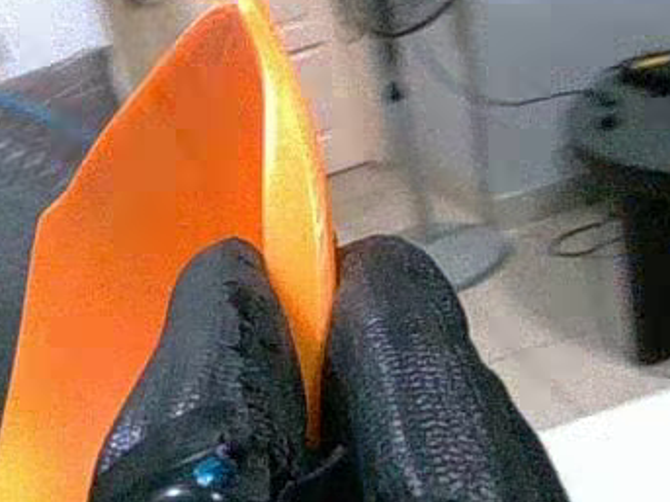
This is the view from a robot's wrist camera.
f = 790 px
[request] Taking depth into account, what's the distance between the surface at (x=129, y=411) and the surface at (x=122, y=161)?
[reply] Around 9.6 cm.
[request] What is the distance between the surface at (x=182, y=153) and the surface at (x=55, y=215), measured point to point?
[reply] ~4.5 cm
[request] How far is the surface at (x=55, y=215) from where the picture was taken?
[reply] The depth is 17.2 cm.
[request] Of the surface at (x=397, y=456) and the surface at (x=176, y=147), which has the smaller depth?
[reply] The surface at (x=397, y=456) sits closer.
